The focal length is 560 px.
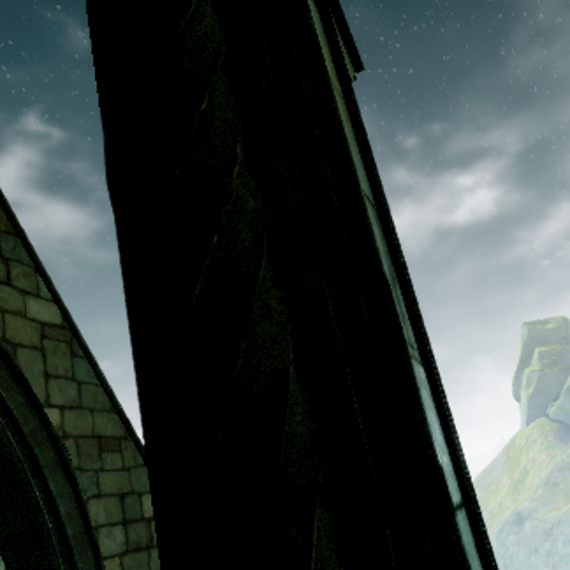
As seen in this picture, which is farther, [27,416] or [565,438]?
[565,438]

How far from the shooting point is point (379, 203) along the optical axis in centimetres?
203

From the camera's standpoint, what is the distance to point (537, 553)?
126 feet

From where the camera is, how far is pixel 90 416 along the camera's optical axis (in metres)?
6.28

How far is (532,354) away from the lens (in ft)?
235

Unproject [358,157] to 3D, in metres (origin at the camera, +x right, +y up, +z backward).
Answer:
(0.28, 0.45, -2.02)

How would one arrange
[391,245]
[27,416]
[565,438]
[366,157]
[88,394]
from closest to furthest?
[391,245] < [366,157] < [27,416] < [88,394] < [565,438]

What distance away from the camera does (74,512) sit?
569 centimetres

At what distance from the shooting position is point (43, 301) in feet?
20.8

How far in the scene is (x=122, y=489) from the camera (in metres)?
6.27

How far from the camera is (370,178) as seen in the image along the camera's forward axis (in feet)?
6.79

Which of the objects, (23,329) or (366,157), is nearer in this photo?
(366,157)

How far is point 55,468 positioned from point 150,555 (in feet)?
4.85

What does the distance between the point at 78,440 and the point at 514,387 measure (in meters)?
74.7

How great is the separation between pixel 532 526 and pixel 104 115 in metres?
48.4

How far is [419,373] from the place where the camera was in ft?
5.46

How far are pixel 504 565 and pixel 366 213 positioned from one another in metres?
48.7

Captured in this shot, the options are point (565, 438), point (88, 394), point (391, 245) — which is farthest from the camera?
point (565, 438)

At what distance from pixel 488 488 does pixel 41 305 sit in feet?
227

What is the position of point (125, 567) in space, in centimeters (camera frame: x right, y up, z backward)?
(-157, -290, -588)

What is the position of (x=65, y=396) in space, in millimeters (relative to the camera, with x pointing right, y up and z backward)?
(-2155, -1165, -6095)

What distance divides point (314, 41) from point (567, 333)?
7902 cm

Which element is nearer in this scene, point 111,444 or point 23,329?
point 23,329
